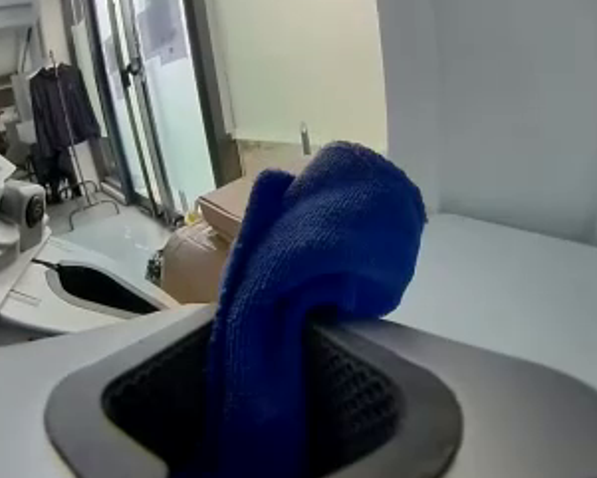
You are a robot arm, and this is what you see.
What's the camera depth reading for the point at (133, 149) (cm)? Somewhere near 207 centimetres.
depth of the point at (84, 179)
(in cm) 266 centimetres or so.
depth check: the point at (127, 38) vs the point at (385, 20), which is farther The point at (127, 38), it's more distant.
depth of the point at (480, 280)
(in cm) Its depth is about 36 centimetres.
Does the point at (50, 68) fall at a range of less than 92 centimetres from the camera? no
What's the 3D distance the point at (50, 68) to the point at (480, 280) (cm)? Looks like 291 centimetres.
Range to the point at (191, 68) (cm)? About 118 centimetres from the camera.
